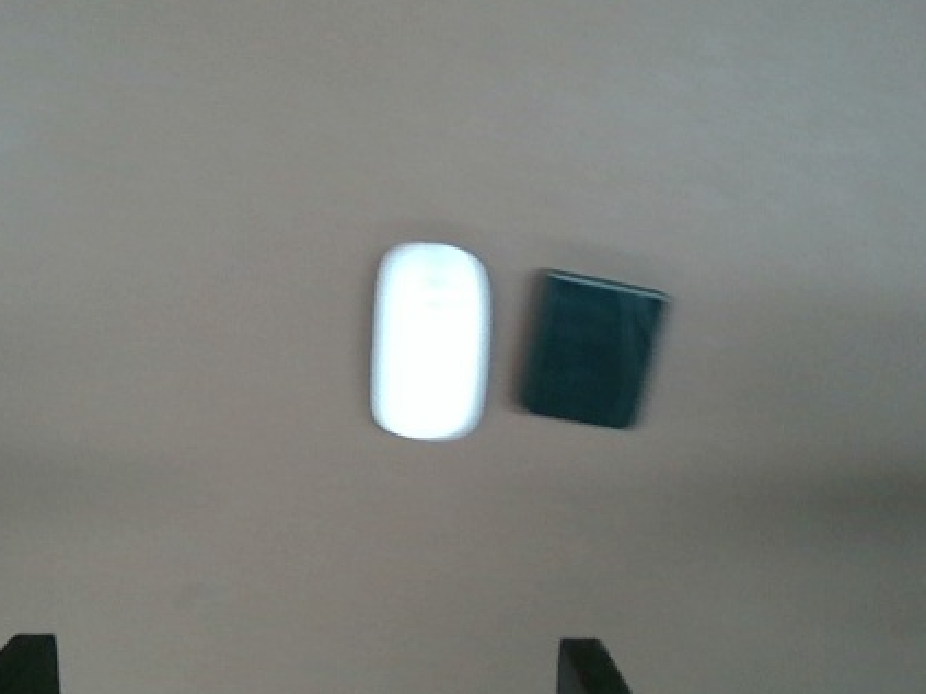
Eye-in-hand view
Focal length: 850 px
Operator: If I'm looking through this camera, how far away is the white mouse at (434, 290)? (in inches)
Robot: 18.5 inches
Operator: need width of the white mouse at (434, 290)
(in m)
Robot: 0.064 metres
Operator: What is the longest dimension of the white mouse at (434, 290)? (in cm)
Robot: 11.2 centimetres
